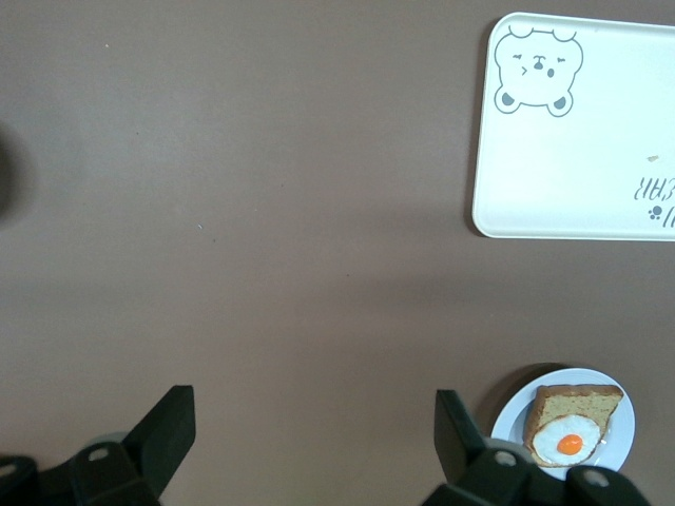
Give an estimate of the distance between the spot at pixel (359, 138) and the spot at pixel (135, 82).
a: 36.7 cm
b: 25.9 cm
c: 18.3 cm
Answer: b
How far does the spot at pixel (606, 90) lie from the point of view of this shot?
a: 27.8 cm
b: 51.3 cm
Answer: b
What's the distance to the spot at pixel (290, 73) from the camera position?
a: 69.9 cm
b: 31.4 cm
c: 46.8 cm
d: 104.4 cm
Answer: c
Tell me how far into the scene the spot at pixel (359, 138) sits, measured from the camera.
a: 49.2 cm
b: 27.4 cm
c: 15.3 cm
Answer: a
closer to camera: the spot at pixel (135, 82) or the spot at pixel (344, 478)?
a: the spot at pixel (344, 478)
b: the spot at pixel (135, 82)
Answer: b
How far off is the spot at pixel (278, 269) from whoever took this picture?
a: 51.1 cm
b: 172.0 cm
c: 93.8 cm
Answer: a
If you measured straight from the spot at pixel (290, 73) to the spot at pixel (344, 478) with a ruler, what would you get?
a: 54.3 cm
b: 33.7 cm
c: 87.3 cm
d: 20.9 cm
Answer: a
